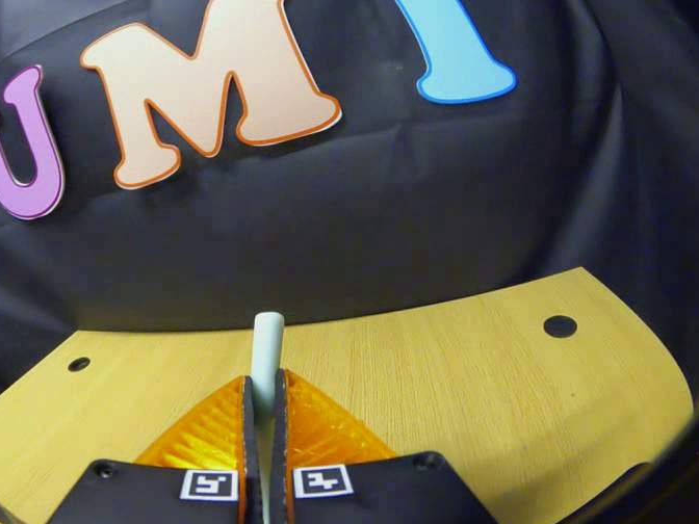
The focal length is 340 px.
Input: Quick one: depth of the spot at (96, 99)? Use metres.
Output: 0.356 metres.
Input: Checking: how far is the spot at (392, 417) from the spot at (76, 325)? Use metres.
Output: 0.654 metres.
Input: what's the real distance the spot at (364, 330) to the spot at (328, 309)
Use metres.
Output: 0.076 metres.
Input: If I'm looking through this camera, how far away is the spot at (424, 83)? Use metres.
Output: 0.399 metres.
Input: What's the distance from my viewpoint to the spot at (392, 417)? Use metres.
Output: 0.339 metres.
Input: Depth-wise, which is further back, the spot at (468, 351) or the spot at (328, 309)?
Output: The spot at (328, 309).
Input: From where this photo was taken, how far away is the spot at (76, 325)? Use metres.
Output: 0.526 metres.
